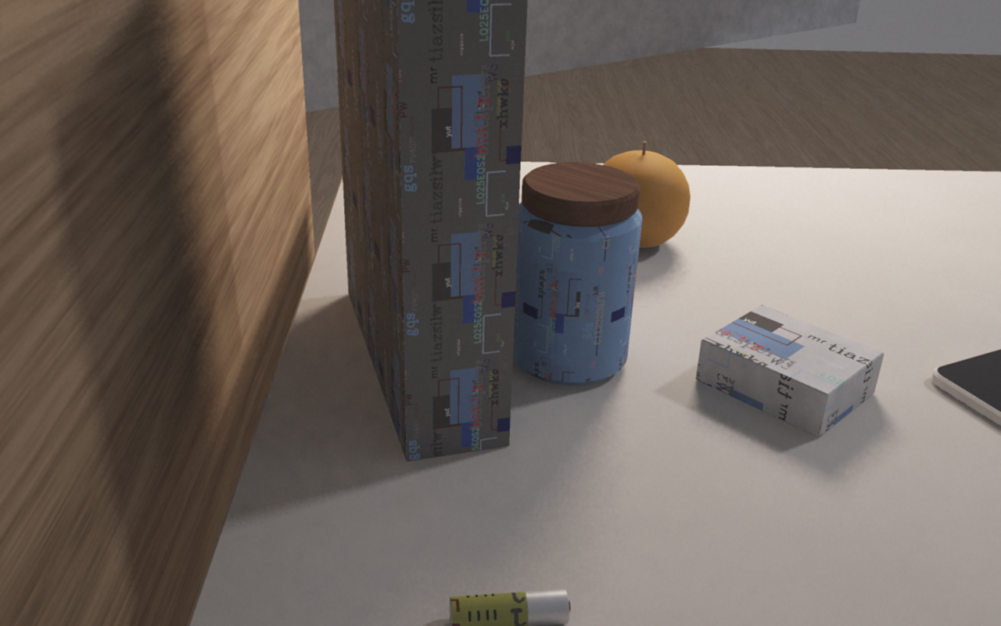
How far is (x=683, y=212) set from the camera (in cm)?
74.1

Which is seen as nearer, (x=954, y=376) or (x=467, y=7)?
(x=467, y=7)

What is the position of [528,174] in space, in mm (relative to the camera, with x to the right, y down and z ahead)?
(16, -80, 567)

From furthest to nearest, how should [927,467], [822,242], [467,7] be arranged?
[822,242] > [927,467] > [467,7]

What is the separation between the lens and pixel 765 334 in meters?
0.593

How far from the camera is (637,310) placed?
0.678 meters

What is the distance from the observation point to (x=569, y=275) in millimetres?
549

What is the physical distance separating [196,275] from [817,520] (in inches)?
14.28

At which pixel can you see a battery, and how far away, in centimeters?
(511,609), 41.2 centimeters

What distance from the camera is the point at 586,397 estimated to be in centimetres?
58.0

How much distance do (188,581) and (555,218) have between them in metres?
0.291

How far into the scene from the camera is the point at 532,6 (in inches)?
169.58

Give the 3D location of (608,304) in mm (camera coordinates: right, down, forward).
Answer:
(62, -5, 562)

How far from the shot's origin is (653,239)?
0.743m

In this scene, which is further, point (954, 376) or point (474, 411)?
point (954, 376)

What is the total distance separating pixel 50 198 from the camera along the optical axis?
36.6cm

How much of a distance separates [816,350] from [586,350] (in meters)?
0.136

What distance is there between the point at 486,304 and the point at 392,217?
0.204 feet
